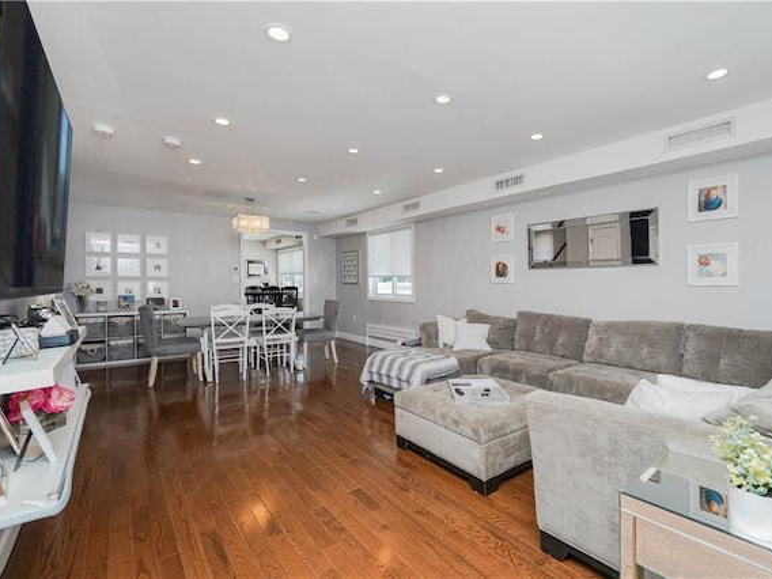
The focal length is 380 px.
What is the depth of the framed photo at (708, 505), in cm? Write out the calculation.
Edges: (694, 483), (726, 527)
Physical size ≈ 16.4 cm
Size in pixels = √((726 - 694)² + (527 - 483)²) = 54 px
Distance = focal length × physical size / size in pixels = 380 × 16.4 / 54 = 115.4 cm
